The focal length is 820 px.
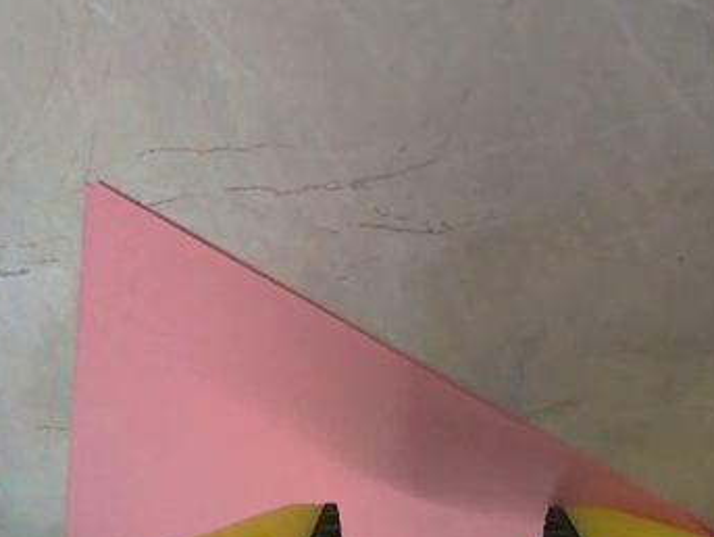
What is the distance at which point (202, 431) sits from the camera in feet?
0.389

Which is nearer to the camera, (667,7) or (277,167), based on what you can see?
(667,7)

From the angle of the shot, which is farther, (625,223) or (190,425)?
(190,425)

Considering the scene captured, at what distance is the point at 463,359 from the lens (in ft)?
0.295

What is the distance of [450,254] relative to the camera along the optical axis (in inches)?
3.40

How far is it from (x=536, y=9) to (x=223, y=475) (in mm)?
79

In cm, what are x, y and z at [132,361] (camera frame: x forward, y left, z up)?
(12.2, 3.2, -1.3)

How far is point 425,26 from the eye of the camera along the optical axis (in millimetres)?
79

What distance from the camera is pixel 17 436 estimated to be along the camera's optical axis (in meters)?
0.146

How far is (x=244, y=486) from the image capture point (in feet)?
0.387

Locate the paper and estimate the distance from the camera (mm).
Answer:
(236, 400), 113 mm

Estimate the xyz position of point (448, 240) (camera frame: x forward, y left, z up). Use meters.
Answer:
(0.086, -0.010, 0.003)

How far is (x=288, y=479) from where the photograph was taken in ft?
0.370

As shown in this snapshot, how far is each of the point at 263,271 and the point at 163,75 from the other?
2.6 centimetres

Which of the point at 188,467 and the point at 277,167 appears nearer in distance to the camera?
the point at 277,167

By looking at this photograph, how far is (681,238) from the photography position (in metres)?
0.072

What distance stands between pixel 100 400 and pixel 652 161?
92 millimetres
